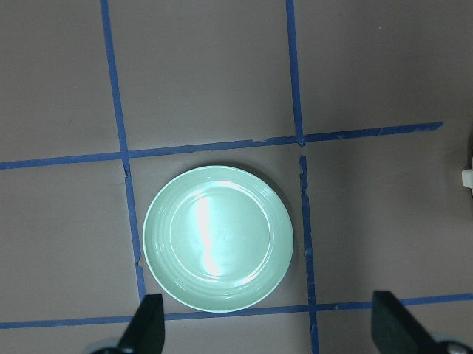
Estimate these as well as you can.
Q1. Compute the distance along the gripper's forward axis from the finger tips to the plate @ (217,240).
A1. 12.5 inches

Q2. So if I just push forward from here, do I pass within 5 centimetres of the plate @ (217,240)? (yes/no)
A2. no

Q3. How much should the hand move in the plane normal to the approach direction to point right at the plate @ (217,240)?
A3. 1.7 inches left, then 2.6 inches down

